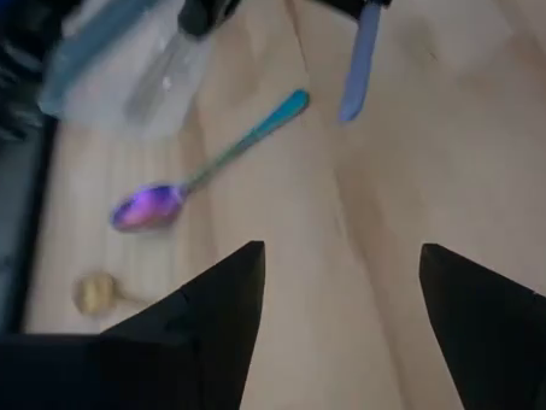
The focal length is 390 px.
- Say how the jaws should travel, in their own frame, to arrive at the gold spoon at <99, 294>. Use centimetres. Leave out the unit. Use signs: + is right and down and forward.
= -20.0, 14.2, 19.4
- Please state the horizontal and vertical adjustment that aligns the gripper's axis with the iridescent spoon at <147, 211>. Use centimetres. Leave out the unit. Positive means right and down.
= -15.1, 6.7
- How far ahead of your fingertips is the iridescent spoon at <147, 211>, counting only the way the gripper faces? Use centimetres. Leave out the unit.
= 20.5
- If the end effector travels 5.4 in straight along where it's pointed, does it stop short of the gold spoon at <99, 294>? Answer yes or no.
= Yes
